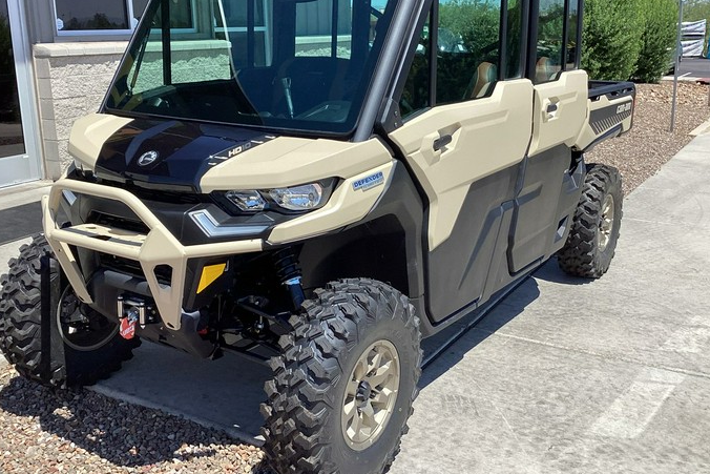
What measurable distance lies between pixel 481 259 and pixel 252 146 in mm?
1492

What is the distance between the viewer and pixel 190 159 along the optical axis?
3.08 metres

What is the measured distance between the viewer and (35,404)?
4095 millimetres

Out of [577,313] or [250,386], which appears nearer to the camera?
[250,386]

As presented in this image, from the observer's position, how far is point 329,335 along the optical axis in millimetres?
3098

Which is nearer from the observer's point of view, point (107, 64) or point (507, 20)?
point (507, 20)

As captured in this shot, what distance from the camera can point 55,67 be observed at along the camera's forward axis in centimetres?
819

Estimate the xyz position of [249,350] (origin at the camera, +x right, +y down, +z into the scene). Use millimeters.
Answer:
(-512, 549, 3889)

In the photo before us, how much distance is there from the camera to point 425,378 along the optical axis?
174 inches

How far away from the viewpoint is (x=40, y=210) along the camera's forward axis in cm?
739

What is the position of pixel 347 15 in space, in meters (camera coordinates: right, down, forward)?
(-0.03, -0.97, 3.46)

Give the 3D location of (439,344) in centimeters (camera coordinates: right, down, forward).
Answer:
(50, 64, 481)

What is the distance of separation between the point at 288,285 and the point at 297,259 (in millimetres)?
172

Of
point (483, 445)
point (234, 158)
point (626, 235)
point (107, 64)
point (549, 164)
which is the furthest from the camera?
point (107, 64)

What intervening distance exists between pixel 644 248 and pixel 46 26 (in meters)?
6.28

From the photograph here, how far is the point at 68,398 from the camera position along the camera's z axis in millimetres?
4123

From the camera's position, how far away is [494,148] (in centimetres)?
395

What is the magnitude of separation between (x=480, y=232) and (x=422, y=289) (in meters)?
0.54

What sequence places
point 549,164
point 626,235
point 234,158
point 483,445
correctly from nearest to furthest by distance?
1. point 234,158
2. point 483,445
3. point 549,164
4. point 626,235

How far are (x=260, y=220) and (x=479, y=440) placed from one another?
1.58m

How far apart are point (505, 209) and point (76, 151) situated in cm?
217

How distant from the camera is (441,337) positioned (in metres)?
4.91

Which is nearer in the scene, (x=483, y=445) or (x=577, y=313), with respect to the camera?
(x=483, y=445)
